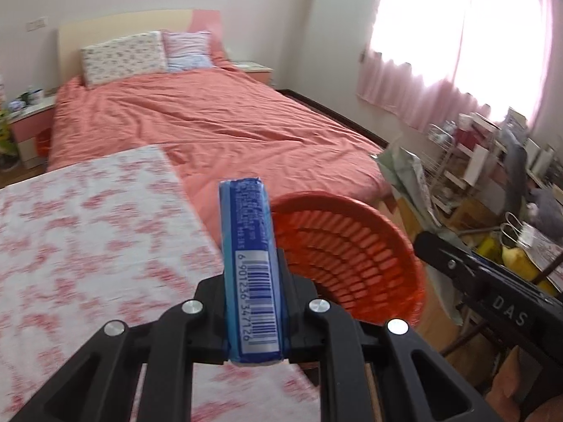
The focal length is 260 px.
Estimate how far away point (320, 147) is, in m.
1.089
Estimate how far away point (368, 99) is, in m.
2.274
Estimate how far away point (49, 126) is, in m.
1.356
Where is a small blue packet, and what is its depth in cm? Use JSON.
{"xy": [249, 247], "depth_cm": 8.7}
